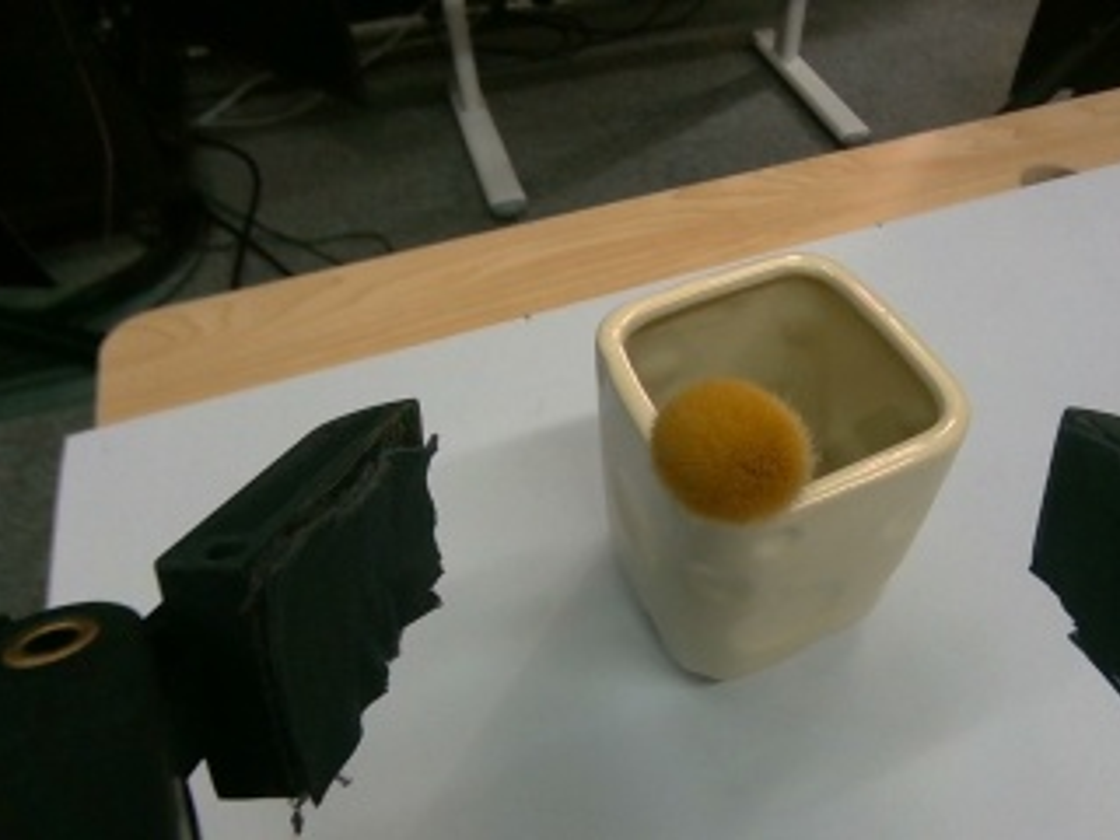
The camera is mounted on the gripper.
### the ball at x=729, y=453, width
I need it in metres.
about 0.028 m

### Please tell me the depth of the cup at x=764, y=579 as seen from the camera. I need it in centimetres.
about 18.8 cm

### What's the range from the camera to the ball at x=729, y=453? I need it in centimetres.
about 13.1 cm

